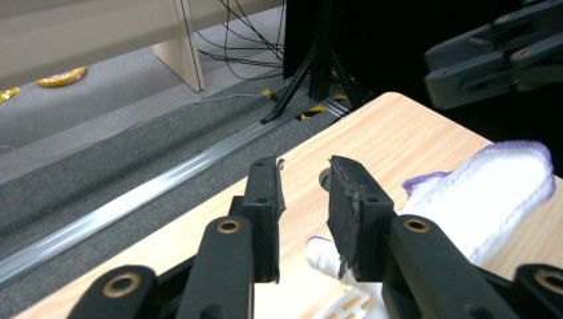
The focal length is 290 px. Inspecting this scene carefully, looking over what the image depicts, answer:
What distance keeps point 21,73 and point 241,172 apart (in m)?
0.911

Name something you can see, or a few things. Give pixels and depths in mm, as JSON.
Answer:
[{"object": "towel", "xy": [491, 193], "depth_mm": 151}, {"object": "black stand", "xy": [319, 60], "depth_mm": 1397}]

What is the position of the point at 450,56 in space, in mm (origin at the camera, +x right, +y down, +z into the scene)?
(120, -73, 204)

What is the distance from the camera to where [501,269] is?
1.054ft

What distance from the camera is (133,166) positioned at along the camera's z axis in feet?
4.098

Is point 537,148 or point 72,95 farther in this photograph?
point 72,95

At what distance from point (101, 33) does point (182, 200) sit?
76.0 centimetres

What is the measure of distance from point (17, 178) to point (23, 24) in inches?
24.12

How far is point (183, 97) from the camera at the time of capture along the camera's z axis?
1.589m

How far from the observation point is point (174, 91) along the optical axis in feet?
5.352

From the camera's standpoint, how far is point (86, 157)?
4.196ft

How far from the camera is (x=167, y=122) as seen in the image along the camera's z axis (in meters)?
1.447

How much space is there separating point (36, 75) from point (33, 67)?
3.4cm

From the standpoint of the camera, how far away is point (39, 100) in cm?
154.8

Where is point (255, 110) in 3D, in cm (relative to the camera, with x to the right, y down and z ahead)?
(-13.7, -25.7, 152.5)

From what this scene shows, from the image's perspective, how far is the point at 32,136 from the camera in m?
1.359

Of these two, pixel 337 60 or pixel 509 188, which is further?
pixel 337 60

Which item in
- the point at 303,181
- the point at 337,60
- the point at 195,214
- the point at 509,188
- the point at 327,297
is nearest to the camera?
the point at 509,188
